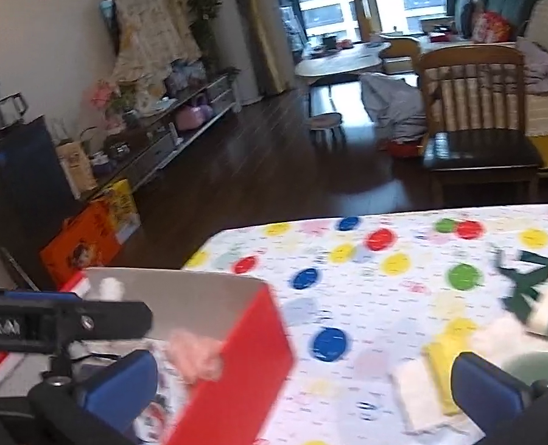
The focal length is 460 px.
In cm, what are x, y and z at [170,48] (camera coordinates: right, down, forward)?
(-91.1, -151.0, 367.7)

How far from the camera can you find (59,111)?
2.66m

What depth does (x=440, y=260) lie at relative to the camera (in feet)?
1.76

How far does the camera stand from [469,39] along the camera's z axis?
3327mm

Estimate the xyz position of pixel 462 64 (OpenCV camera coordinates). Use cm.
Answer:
(71.9, -62.7, 158.6)

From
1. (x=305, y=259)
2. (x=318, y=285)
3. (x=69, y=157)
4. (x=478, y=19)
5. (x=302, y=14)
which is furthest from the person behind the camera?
(x=302, y=14)

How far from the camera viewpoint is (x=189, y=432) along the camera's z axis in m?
0.30

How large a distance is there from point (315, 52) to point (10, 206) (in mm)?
2975

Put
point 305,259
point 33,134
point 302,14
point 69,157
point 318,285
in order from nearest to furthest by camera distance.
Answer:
point 318,285, point 305,259, point 33,134, point 69,157, point 302,14

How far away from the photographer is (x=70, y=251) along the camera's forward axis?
2.17 m

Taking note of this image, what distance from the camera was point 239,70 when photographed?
4.59m

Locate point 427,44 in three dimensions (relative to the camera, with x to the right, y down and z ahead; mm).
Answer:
(1295, -1559, 3573)

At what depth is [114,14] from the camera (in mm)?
3130

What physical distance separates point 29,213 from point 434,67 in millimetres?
1959

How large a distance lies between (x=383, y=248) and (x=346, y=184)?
194.1 cm

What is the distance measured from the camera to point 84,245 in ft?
7.42

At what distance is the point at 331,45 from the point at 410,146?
1.86 metres

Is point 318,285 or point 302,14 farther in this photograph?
point 302,14

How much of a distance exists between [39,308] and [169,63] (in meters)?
3.88

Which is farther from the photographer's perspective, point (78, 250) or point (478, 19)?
point (478, 19)

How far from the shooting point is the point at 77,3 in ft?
9.13

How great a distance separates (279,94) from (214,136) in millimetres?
1110
